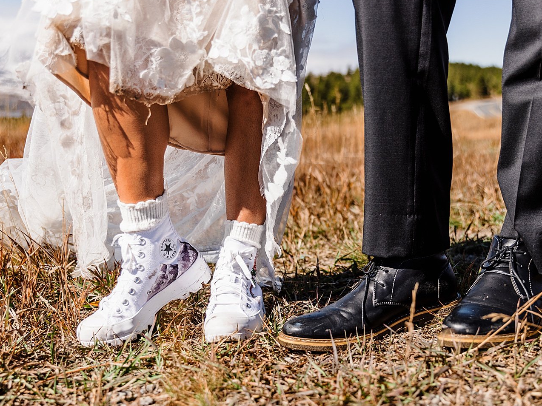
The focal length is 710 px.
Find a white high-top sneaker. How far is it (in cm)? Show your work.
Position in the image: (145, 284)
Opposite edges: (89, 345), (183, 241)
Size in pixels = √((183 - 89)² + (345 - 241)²) = 140 px
Physical size ≈ 22.0 cm
Distance from the camera = focal length · physical size / size in pixels = 710 · 22.0 / 140 = 111.6 cm
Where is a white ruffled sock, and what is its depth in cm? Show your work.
Position in the image: (143, 214)
Opposite edges: (120, 223), (167, 204)
Size in pixels = √((167 - 120)² + (223 - 204)²) = 51 px
Physical size ≈ 7.8 cm
Distance from the camera = focal length · physical size / size in pixels = 710 · 7.8 / 51 = 108.6 cm
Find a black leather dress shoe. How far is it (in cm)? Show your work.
Position in the image: (377, 304)
Opposite edges: (282, 344), (452, 271)
Size in pixels = √((452 - 282)² + (344 - 271)²) = 185 px
Physical size ≈ 28.9 cm
Distance from the camera = focal length · physical size / size in pixels = 710 · 28.9 / 185 = 110.9 cm
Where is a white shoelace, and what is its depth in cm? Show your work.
Position in the image: (126, 269)
Opposite edges: (115, 310), (135, 233)
Size in pixels = √((135 - 115)² + (310 - 233)²) = 80 px
Physical size ≈ 12.5 cm
Distance from the camera = focal length · physical size / size in pixels = 710 · 12.5 / 80 = 110.9 cm
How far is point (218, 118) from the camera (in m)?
1.230
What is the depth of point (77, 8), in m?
1.024
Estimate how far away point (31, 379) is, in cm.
98.7
